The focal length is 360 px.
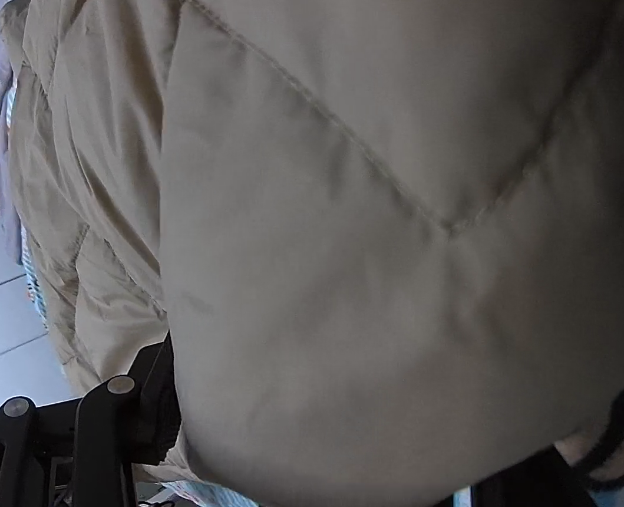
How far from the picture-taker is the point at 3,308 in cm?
143.4

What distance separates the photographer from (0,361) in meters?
1.31

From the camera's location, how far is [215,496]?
0.33 metres

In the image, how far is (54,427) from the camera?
0.215 ft

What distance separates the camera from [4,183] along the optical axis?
2.370 ft

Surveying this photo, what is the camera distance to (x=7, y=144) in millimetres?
613

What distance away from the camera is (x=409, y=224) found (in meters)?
0.07

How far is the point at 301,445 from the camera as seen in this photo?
0.07 meters
